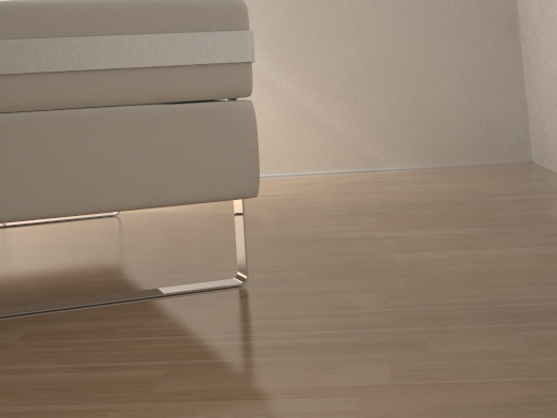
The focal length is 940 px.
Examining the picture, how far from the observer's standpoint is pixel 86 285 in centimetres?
207

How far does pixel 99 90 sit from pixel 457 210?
1.51 metres

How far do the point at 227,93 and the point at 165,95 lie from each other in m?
0.12

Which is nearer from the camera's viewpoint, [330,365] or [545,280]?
[330,365]

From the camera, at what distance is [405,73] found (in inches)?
173

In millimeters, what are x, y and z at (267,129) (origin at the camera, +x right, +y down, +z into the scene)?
(-50, -370, 4484)

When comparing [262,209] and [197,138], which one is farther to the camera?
[262,209]

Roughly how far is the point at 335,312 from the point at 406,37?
9.49ft

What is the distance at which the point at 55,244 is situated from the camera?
272cm

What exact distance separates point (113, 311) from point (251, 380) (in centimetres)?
54

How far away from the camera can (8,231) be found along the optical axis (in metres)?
3.07

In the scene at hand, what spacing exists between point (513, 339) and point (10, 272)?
4.25 feet

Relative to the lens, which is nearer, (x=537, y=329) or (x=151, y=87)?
(x=537, y=329)

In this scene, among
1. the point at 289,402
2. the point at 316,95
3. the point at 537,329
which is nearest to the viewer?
the point at 289,402

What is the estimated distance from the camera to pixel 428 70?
4.38 m

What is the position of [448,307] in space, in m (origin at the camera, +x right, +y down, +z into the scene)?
(0.29, 0.16, 1.68)

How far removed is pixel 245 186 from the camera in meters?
1.81

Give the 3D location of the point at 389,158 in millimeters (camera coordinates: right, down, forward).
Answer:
(518, -234, 4448)

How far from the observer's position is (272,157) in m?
4.50

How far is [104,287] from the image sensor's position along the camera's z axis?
2049 millimetres

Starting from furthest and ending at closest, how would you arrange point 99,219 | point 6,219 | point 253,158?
point 99,219 → point 253,158 → point 6,219

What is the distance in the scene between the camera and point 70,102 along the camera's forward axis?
1.68 metres

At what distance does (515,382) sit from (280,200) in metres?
2.24
